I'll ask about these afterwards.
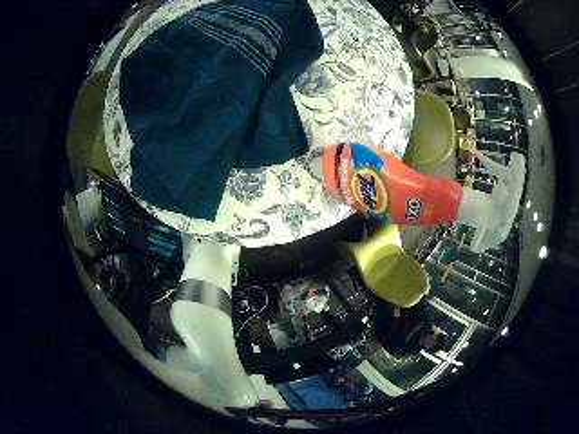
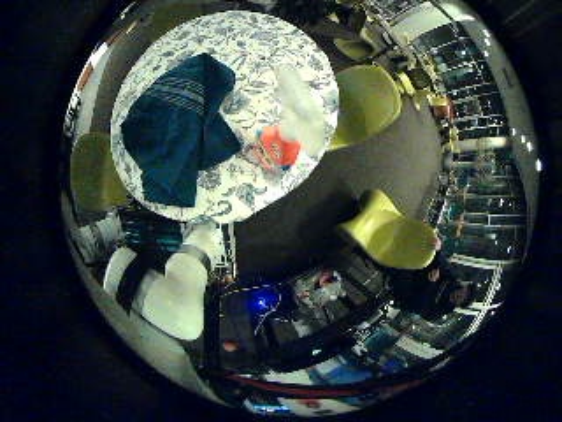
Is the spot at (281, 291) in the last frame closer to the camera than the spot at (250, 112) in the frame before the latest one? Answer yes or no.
no
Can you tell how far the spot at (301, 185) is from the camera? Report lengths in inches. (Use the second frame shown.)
51.0 inches
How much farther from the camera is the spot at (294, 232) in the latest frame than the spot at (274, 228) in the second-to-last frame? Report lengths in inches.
39.9 inches
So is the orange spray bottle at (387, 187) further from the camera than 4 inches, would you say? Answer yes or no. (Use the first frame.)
yes
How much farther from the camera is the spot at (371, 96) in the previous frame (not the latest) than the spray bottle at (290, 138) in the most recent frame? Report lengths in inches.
5.3 inches
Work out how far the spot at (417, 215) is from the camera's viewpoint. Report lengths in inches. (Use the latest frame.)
93.2 inches
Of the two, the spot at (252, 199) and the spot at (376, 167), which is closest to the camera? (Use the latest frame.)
the spot at (252, 199)
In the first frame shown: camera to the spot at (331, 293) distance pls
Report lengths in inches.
39.6 inches
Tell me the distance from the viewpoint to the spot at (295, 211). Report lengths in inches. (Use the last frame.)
50.2 inches
